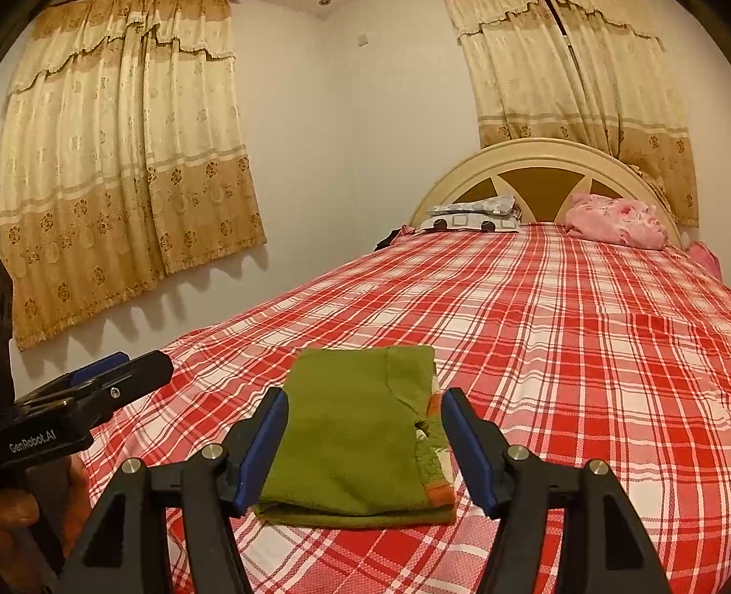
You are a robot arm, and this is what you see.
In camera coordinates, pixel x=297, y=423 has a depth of 30 centimetres.
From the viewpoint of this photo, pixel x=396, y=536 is 20 centimetres away.
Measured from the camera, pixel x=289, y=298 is 87 centimetres away.
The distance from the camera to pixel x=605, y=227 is 103 centimetres.
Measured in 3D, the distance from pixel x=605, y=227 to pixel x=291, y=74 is 227 centimetres.
